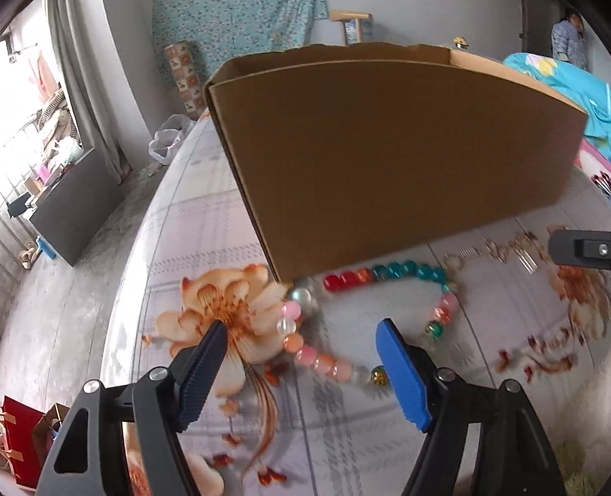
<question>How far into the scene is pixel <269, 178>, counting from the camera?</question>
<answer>10 cm</answer>
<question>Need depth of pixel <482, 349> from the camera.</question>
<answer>11 cm</answer>
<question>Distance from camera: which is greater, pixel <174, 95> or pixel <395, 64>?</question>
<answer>Pixel <174, 95></answer>
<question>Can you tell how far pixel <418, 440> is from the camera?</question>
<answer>8 cm</answer>
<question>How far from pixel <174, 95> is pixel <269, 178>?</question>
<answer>221 cm</answer>
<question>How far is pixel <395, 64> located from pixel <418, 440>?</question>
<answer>16 cm</answer>
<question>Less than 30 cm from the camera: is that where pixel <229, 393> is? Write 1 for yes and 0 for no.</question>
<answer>1</answer>
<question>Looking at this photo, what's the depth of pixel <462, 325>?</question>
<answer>12 cm</answer>
